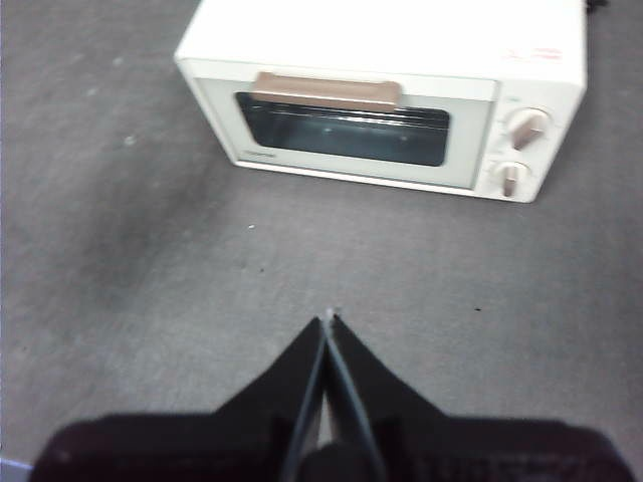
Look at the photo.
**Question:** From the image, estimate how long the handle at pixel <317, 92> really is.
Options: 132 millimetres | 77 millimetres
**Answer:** 132 millimetres

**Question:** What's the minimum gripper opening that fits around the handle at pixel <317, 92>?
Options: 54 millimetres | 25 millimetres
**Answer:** 25 millimetres

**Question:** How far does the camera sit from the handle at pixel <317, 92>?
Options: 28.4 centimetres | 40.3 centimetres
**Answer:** 40.3 centimetres

